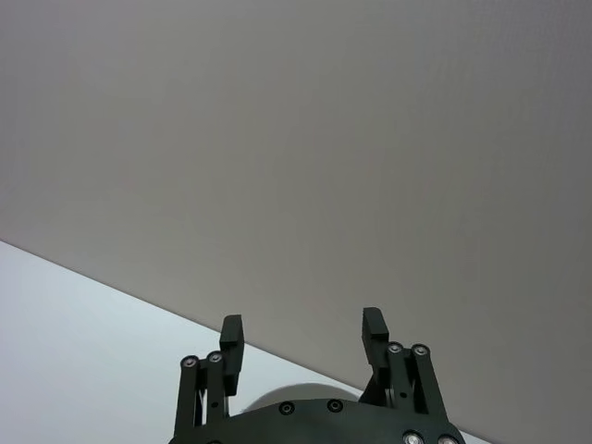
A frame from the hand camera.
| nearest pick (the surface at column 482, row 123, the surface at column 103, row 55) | The surface at column 482, row 123. |
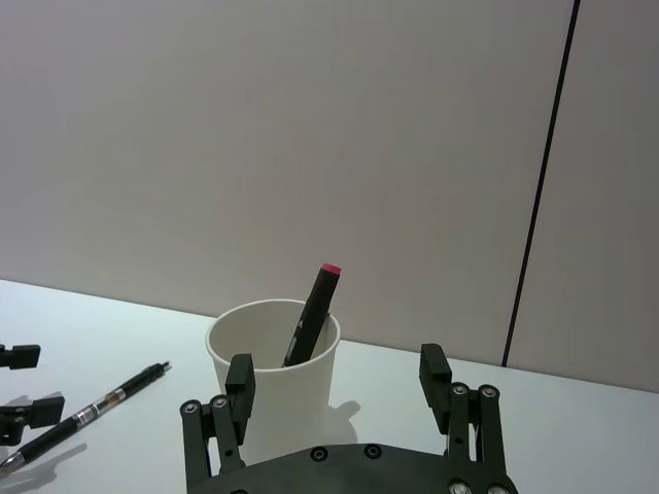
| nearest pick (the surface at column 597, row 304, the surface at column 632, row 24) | The surface at column 632, row 24. |
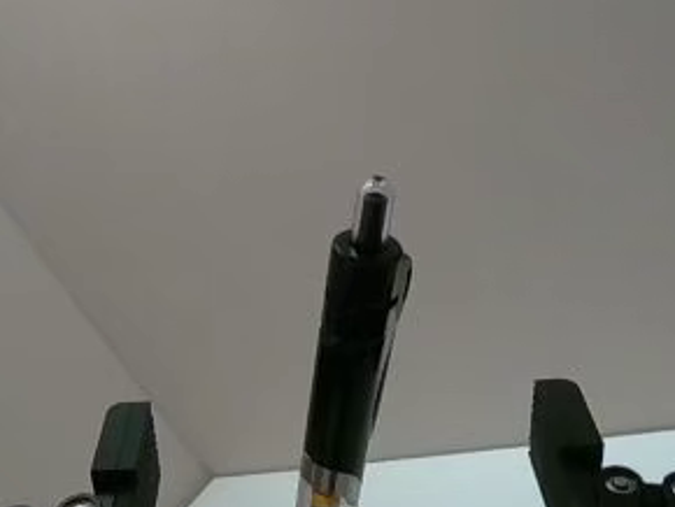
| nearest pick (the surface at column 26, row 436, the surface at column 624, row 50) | The surface at column 624, row 50. |
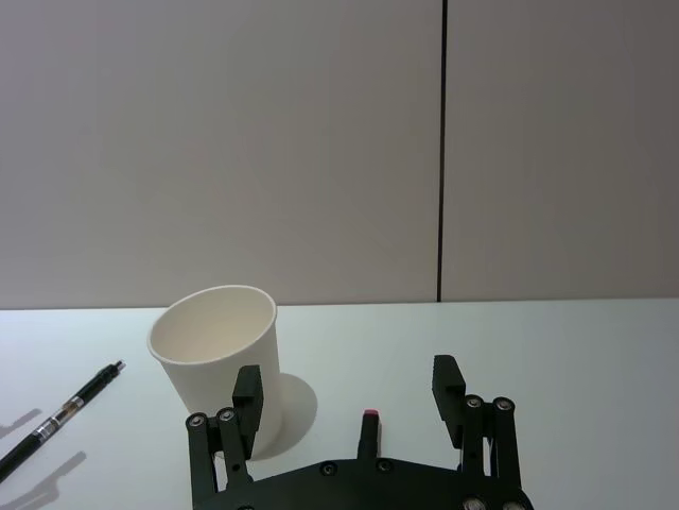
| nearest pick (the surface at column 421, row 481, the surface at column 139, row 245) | The surface at column 421, row 481. |
